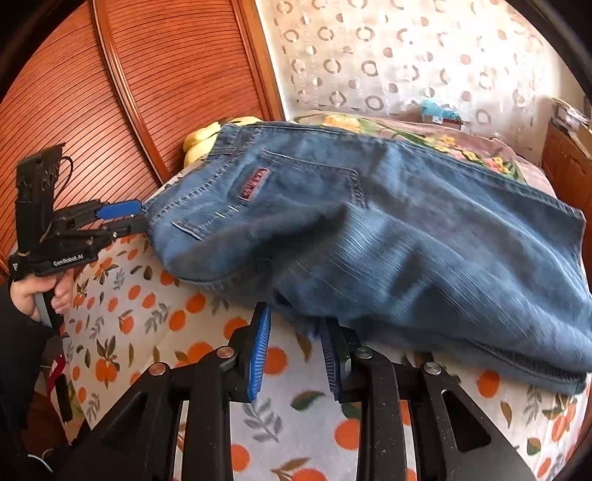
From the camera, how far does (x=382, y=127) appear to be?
37.11 inches

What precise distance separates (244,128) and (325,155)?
0.140 m

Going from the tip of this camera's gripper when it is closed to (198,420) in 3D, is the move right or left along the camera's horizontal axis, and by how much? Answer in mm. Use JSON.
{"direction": "left", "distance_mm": 28}

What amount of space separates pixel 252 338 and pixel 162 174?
854mm

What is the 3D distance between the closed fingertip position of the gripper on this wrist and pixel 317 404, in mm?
67

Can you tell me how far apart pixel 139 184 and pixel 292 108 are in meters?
1.719

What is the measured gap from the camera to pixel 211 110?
2.617ft

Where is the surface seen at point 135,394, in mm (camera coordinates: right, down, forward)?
(-52, 47, 51)

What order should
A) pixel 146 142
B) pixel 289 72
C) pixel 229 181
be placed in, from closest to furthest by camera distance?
pixel 229 181, pixel 146 142, pixel 289 72

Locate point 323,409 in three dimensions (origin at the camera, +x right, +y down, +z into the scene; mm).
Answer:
(19, 104, 127)

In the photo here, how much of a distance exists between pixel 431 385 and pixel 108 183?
2.876 feet

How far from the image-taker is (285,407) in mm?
132

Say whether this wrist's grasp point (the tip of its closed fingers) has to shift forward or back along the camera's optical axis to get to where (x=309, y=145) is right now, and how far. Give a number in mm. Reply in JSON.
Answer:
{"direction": "forward", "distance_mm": 123}

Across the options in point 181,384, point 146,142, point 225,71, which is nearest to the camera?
point 181,384

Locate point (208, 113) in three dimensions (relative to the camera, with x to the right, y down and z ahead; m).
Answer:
(-0.369, -0.586, 0.795)

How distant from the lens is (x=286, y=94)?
1774mm

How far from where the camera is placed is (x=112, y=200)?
0.587 meters

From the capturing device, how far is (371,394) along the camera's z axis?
0.057 m

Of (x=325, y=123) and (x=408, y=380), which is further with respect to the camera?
(x=325, y=123)

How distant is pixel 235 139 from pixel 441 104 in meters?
1.772

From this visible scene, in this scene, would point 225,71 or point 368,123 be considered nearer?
point 225,71

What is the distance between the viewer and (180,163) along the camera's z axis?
0.773m

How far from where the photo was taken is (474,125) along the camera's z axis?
1141mm

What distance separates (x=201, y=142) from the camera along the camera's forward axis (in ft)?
2.104

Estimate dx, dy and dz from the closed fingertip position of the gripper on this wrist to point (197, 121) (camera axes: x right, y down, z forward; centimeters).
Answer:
(-40.1, -56.7, 63.6)

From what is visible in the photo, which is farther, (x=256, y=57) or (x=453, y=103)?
(x=453, y=103)

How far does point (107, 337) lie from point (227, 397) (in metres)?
0.213
